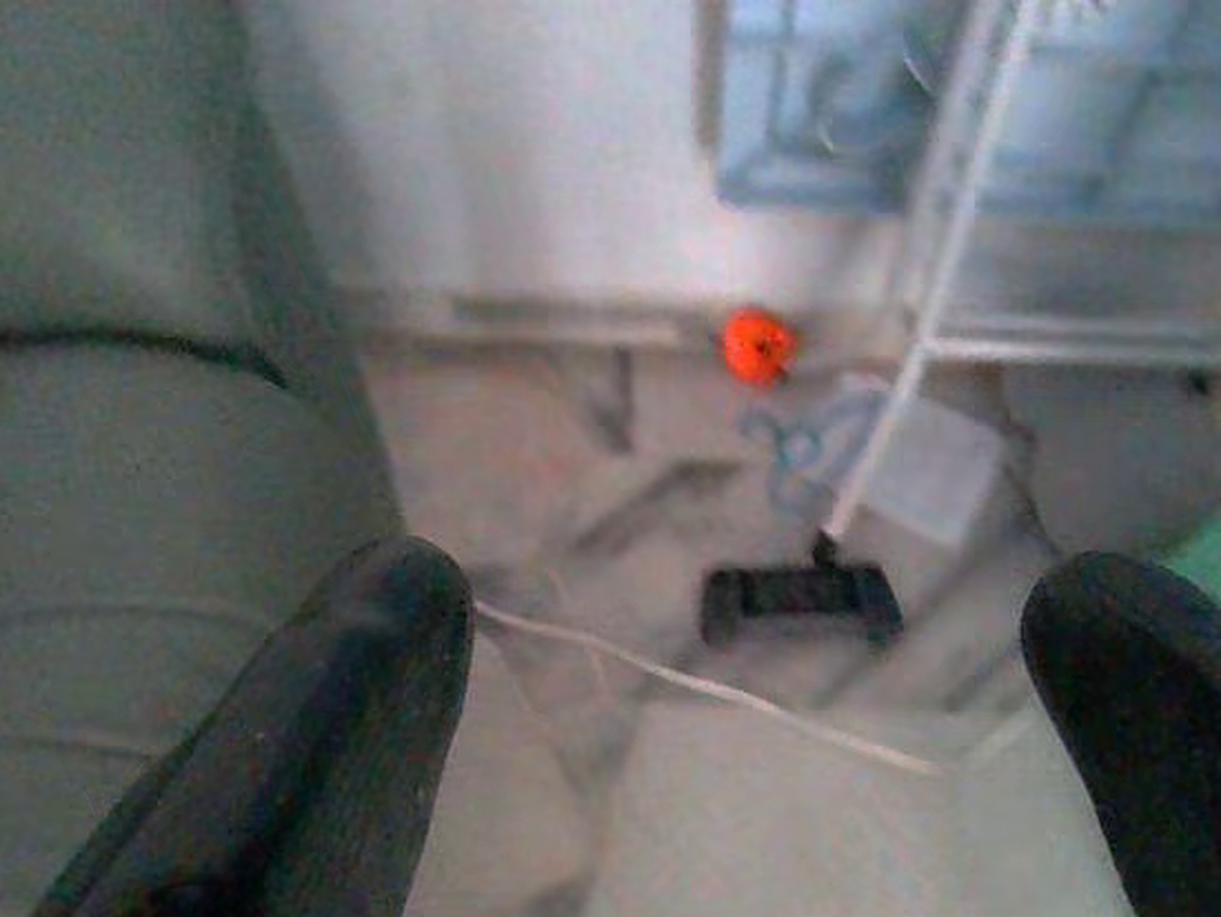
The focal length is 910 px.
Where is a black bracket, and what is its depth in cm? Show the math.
Location: (800, 600)
Edges: (702, 588), (891, 588)
Size in pixels = 891 - 702 = 189 px
Real size: about 19.7 cm
Depth = focal length * real size / size in pixels = 910 * 19.7 / 189 = 94.9 cm
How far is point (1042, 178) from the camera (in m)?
0.909
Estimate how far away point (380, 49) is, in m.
0.897
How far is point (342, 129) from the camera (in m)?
0.972
